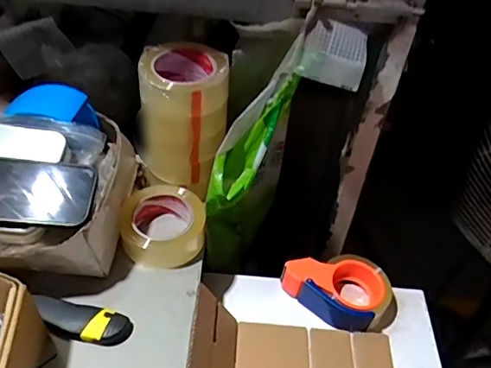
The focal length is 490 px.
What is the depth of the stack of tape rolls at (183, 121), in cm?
68.0
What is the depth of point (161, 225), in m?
0.645
